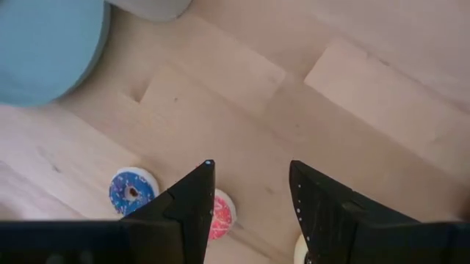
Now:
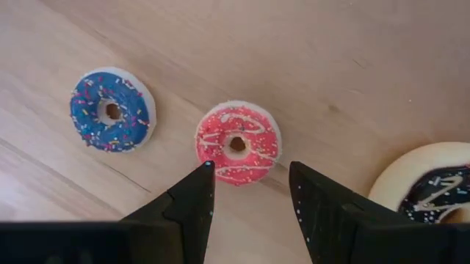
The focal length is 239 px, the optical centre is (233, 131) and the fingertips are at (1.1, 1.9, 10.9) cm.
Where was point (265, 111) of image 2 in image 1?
[224, 194]
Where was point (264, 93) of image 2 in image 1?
[226, 179]
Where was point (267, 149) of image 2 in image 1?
[224, 219]
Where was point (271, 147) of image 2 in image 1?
[227, 217]
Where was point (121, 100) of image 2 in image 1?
[138, 188]
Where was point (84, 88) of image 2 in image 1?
[118, 181]
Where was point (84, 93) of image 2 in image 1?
[117, 184]
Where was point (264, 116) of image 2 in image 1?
[222, 198]
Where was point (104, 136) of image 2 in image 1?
[128, 208]
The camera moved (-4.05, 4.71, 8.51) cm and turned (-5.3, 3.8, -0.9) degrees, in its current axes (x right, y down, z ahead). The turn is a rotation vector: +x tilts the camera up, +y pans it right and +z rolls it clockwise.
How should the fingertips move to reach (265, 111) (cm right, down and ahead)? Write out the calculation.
Same point in image 1: (224, 194)
Lens distortion: small
Corrected for the turn = (224, 194) rotated by (5.3, -3.8, 0.9) degrees = (208, 171)
Disparity in y = 171 - 111 = 60 px
Pixels from centre = 171 - 131 = 40 px
Depth = (focal length · move down - pixels from centre · move ahead) / disparity = (239 · 4.71 - 40 · 8.51) / 60 = (1125.69 - 340.4) / 60 = 785.29 / 60 = 13.1 cm
Right of the camera = (x - centre x) · depth / focal length = (265 - 233) · 13.1 / 239 = 1.8 cm
Down from the camera = (y - centre y) · depth / focal length = (111 - 131) · 13.1 / 239 = -1.1 cm
Offset = (right, down, depth) - fingertips = (1.8, -1.1, 13.1) - (1.1, 1.9, 10.9) = (0.7, -3.0, 2.2) cm
Between the fingers? no
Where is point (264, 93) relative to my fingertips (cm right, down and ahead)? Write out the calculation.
Same point in image 1: (226, 179)
Lens distortion: small
Corrected for the turn = (226, 179) rotated by (5.3, -3.8, 0.9) degrees = (210, 156)
Disparity in y = 156 - 93 = 63 px
Pixels from centre = 156 - 131 = 25 px
Depth = (focal length · move down - pixels from centre · move ahead) / disparity = (239 · 4.71 - 25 · 8.51) / 63 = (1125.69 - 212.75) / 63 = 912.94 / 63 = 14.5 cm
Right of the camera = (x - centre x) · depth / focal length = (264 - 233) · 14.5 / 239 = 1.9 cm
Down from the camera = (y - centre y) · depth / focal length = (93 - 131) · 14.5 / 239 = -2.3 cm
Offset = (right, down, depth) - fingertips = (1.9, -2.3, 14.5) - (1.1, 1.9, 10.9) = (0.8, -4.2, 3.6) cm
Between the fingers? no
